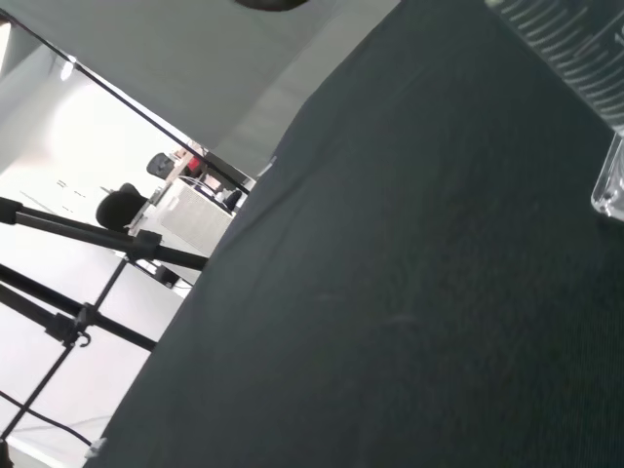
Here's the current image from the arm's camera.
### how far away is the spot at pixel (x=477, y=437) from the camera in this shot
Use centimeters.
16.6 cm

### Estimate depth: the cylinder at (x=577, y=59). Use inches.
5.7 in

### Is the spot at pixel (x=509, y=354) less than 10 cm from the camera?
no

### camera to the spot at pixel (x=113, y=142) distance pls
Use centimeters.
773.9 cm

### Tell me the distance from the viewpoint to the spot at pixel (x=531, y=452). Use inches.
5.8 in

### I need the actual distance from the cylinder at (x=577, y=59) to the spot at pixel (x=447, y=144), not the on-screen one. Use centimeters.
17.7 cm

